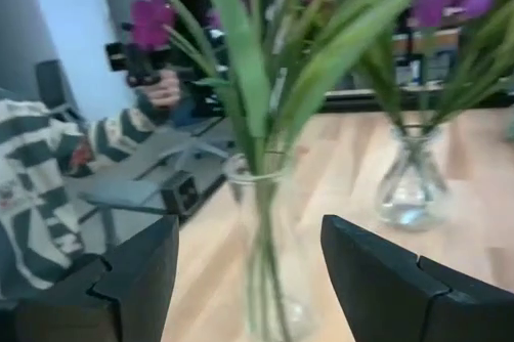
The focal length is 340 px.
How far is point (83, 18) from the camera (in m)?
2.74
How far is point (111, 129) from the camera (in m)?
0.87
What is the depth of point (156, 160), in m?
2.92
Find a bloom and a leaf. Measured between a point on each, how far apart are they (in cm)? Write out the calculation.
Bloom: at (423, 14), depth ≈ 12.8 cm
Leaf: at (243, 41), depth ≈ 17.9 cm
Difference in the image plane ≈ 6.8 cm
Depth difference = 17.9 - 12.8 = 5.1 cm
Total distance = sqrt(difference in the image plane^2 + depth difference^2) = sqrt(6.8^2 + 5.1^2) = 8.5 cm
